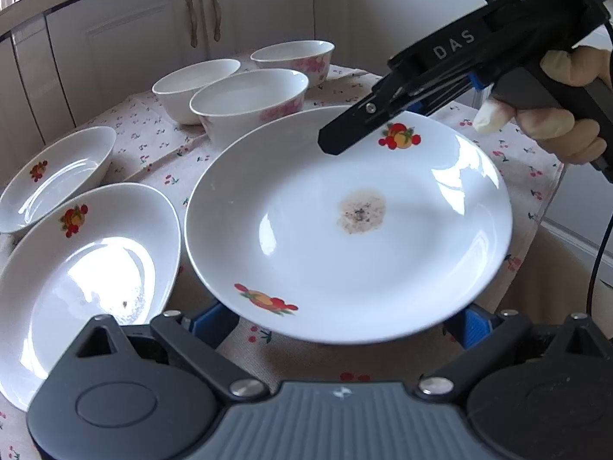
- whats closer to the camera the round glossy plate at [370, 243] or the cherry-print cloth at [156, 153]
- the round glossy plate
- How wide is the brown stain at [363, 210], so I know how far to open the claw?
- 28mm
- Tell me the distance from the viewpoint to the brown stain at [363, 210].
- 195mm
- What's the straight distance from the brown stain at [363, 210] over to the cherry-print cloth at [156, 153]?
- 248mm
